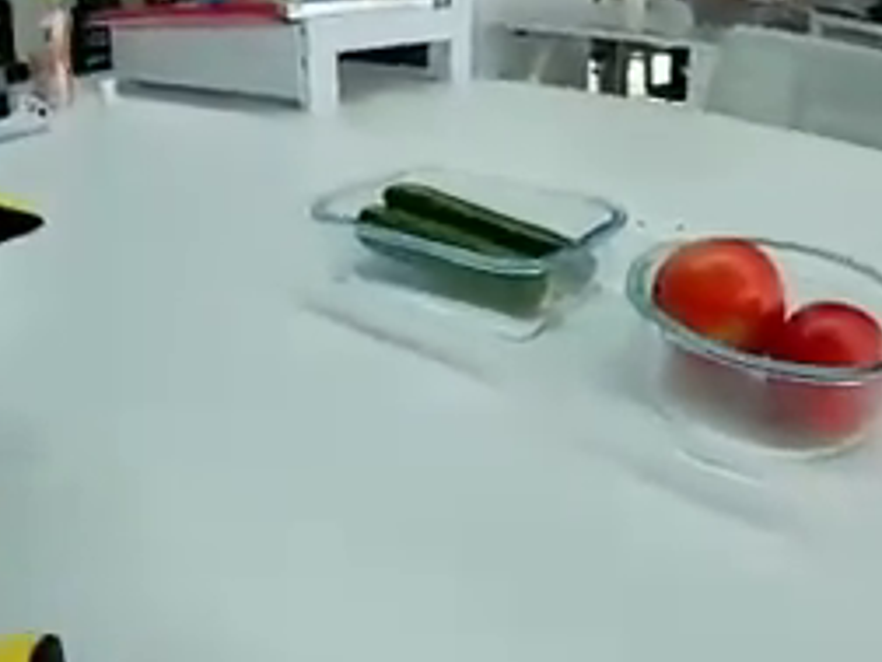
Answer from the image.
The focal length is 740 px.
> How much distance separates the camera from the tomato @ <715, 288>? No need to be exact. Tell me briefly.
15 inches, roughly.
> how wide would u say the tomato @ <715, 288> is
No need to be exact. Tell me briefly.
Around 3 inches, I'd say.
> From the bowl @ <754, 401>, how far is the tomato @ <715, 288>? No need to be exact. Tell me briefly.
~3 inches
